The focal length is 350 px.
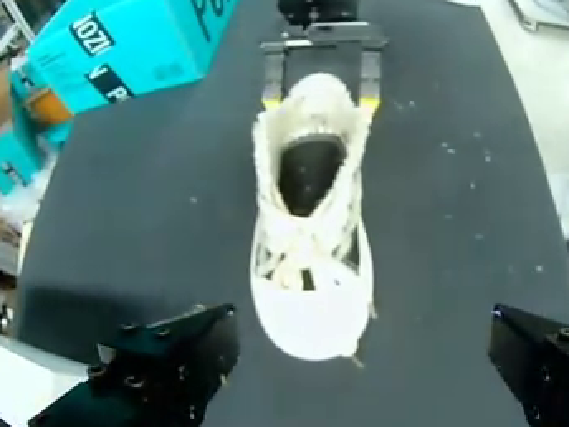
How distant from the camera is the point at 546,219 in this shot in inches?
10.26

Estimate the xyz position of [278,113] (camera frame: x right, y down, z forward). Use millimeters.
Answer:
(-6, -80, 275)

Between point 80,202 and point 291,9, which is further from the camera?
point 80,202

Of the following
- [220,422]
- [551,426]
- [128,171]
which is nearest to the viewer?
[551,426]

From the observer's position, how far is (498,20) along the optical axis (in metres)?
1.39

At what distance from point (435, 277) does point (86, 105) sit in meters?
0.57

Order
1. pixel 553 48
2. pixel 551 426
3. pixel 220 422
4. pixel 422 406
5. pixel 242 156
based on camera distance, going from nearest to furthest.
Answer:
pixel 551 426 → pixel 422 406 → pixel 220 422 → pixel 242 156 → pixel 553 48

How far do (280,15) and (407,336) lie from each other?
19.37 inches

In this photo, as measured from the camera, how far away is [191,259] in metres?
0.34

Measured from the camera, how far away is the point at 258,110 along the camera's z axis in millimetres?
406

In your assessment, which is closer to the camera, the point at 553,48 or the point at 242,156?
the point at 242,156

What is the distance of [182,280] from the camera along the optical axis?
1.097 feet

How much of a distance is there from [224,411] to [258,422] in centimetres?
3.3

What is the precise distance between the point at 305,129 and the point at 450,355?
0.716 ft

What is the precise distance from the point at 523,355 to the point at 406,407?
196mm

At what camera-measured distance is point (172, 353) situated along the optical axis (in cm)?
7.7

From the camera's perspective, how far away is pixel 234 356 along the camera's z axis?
4.34 inches

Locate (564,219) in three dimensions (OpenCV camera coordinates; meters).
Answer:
(0.840, 0.031, 0.814)

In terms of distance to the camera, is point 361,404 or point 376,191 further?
point 376,191

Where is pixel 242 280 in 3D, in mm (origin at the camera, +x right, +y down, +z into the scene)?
(-40, 61, 318)

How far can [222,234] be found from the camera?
34.4cm

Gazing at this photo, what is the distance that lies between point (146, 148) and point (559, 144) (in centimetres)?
137.0

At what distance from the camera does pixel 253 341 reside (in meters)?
0.29
